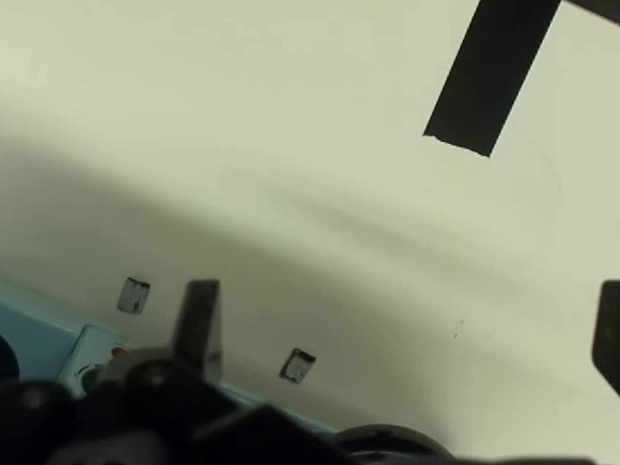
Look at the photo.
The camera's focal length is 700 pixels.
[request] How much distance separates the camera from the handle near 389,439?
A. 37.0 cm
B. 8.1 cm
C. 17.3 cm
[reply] A.
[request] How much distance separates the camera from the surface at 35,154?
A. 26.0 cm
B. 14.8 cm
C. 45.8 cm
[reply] C.
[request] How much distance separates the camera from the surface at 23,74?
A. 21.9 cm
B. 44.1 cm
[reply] B.
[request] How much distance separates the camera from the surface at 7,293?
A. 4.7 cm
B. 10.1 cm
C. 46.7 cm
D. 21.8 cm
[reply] C.
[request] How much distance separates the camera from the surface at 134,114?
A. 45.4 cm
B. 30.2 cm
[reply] A.
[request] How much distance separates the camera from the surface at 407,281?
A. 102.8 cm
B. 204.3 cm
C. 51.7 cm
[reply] C.
